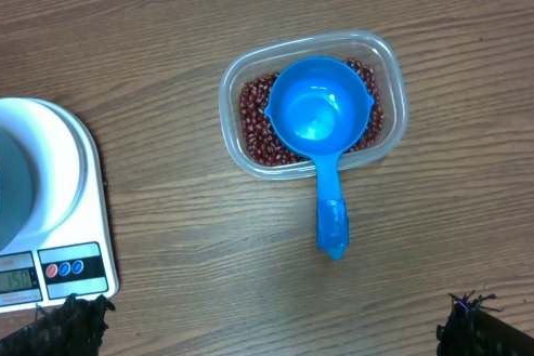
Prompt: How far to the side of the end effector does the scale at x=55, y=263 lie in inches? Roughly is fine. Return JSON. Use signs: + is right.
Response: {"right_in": -9}

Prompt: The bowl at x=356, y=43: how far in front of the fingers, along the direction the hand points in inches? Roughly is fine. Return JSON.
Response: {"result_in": 10}

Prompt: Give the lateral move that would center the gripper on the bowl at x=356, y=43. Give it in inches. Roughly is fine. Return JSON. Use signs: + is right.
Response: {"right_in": 3}

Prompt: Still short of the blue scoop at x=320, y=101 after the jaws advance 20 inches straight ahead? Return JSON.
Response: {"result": false}

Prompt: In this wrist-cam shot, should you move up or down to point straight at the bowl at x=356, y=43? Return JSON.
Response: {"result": "up"}

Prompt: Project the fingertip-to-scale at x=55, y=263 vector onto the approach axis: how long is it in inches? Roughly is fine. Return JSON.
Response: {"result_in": 9}

